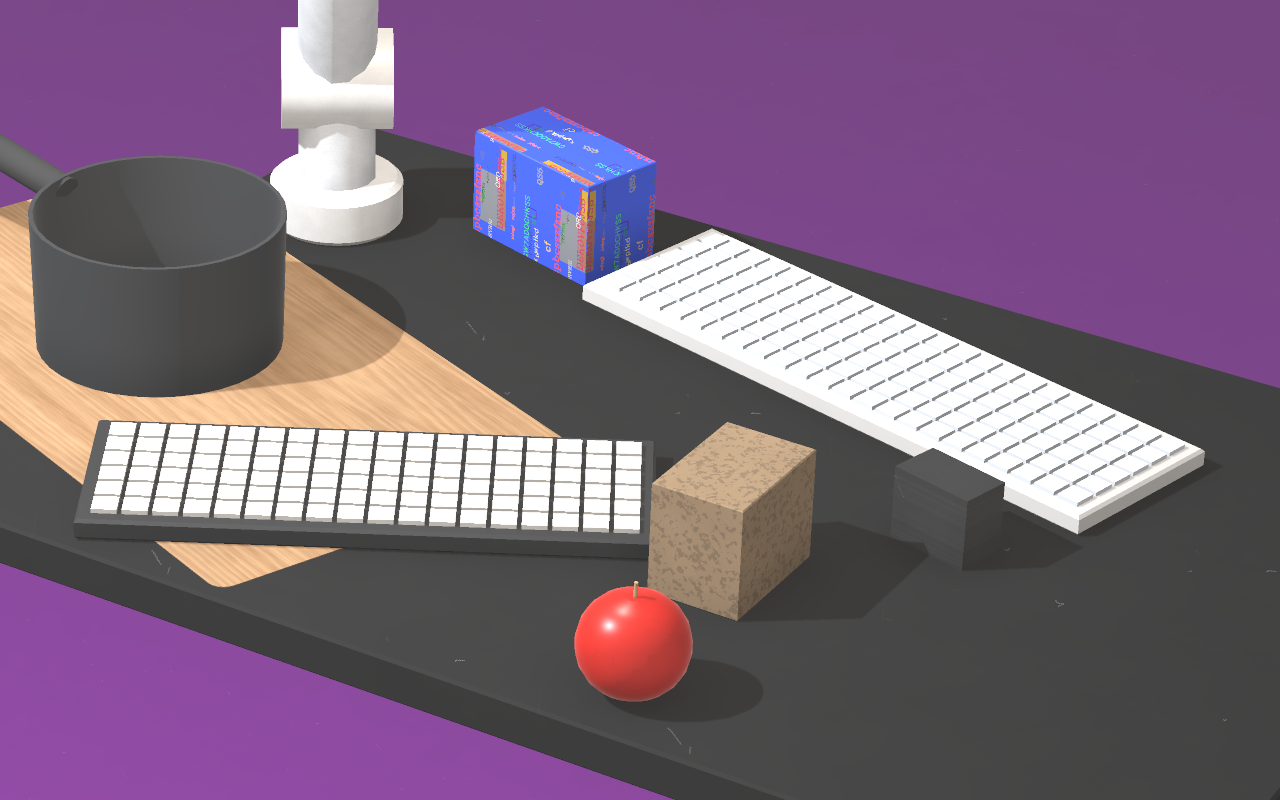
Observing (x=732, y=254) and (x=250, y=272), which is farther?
(x=732, y=254)

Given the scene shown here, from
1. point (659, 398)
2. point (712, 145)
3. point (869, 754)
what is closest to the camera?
point (869, 754)

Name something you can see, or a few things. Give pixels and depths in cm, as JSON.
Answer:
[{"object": "pot", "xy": [149, 307], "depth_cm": 286.9}, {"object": "box", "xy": [731, 520], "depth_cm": 265.4}]

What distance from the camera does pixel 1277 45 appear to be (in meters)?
5.484

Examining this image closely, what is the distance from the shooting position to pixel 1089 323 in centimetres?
481.0

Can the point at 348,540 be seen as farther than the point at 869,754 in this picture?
Yes

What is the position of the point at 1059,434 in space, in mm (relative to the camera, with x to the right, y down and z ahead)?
(271, 22, 2870)

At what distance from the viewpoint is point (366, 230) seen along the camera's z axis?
310.3cm

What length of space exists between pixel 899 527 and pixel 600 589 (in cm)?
20.0

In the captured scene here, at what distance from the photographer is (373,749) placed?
4021mm

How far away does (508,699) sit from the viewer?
2.599m

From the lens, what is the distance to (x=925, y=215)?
16.497ft

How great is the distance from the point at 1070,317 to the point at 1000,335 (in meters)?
1.810

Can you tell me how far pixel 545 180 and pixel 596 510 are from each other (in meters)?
0.373

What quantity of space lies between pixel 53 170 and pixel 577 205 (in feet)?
1.171

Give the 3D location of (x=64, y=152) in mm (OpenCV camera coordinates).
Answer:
(-660, -284, 5090)

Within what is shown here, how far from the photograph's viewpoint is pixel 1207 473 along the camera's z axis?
9.404 feet

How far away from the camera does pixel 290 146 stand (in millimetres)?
5126
